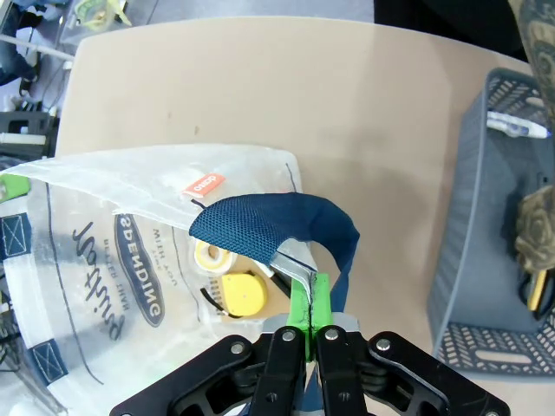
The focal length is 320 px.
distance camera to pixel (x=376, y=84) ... 28.0 cm.
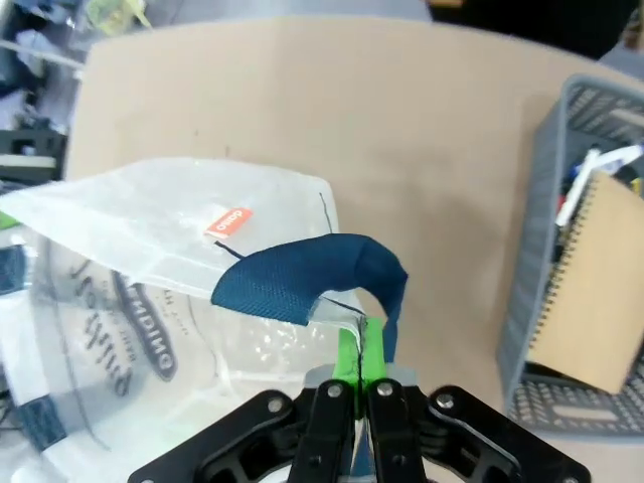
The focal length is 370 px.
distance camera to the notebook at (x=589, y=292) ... 23.1 cm.
